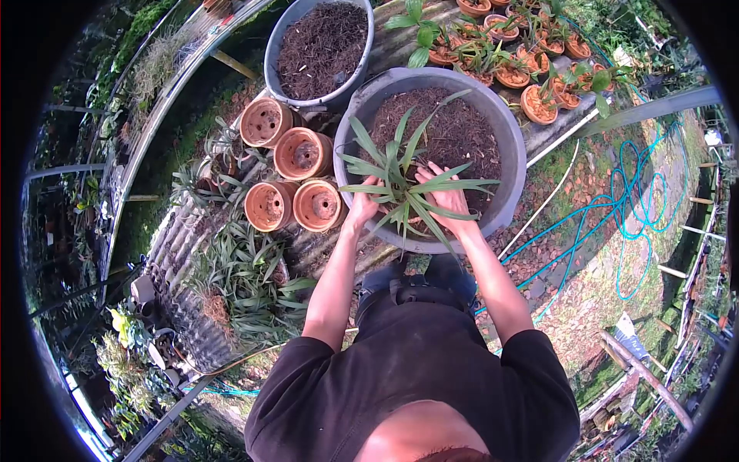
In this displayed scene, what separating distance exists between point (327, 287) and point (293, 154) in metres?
0.461

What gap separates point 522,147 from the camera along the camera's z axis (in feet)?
1.779

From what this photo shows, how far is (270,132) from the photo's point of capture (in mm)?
630

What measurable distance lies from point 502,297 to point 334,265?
34.7cm

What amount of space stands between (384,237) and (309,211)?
26.1 centimetres

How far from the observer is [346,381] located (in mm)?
236

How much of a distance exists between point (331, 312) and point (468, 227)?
0.331 m

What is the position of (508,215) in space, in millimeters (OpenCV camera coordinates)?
(340, -58, 579)

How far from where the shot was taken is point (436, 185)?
0.442 metres

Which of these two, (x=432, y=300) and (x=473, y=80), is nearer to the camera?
(x=432, y=300)

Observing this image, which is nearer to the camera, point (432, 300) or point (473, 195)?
point (432, 300)

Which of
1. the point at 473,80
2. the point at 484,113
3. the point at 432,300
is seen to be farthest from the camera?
the point at 484,113

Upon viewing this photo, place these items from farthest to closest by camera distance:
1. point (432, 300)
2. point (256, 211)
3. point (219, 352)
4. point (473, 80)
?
point (219, 352)
point (256, 211)
point (473, 80)
point (432, 300)

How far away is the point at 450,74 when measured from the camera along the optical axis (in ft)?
1.784

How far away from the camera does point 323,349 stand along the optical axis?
32.3 cm

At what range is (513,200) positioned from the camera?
1.879 ft

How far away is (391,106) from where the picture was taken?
0.629 metres

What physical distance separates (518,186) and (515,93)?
44.9 cm

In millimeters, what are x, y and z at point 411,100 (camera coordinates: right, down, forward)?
(85, -412, 629)

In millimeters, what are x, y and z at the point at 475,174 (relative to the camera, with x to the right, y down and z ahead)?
(269, -180, 641)

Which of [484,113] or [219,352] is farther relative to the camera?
[219,352]

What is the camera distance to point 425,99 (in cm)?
61.9

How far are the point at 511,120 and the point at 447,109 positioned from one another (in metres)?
0.196
